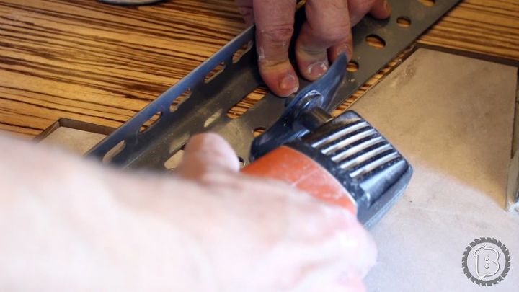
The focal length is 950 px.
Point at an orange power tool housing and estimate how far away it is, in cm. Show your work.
Pixel: (342, 167)
Opposite edges: (255, 160), (409, 179)
Size in pixels = sqrt((409 - 255)**2 + (179 - 160)**2) = 155 px
Actual size ~ 9.5 cm
Depth = focal length * actual size / size in pixels = 950 * 9.5 / 155 = 58.2 cm
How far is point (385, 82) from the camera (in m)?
0.739
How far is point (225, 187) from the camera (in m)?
0.506
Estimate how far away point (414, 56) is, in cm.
75.9
